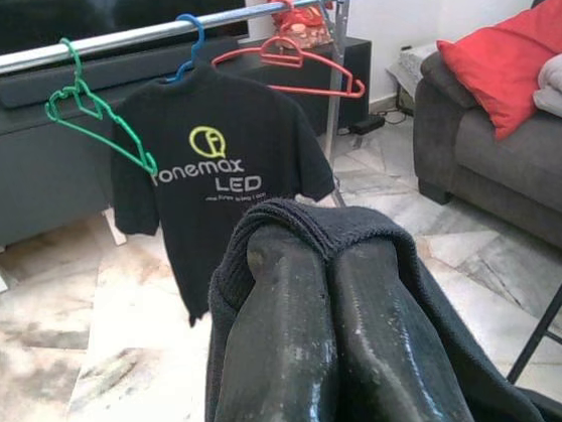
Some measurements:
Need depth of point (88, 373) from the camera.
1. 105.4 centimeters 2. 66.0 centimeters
1.
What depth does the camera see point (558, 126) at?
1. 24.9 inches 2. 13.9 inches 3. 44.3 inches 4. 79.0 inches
3.
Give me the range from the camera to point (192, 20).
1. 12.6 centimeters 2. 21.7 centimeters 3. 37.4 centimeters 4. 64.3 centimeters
4.
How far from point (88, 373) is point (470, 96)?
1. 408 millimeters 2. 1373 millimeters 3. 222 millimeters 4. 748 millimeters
2.
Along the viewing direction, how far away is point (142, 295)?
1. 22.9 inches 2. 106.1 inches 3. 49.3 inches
3.
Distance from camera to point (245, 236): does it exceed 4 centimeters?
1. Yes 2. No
1.
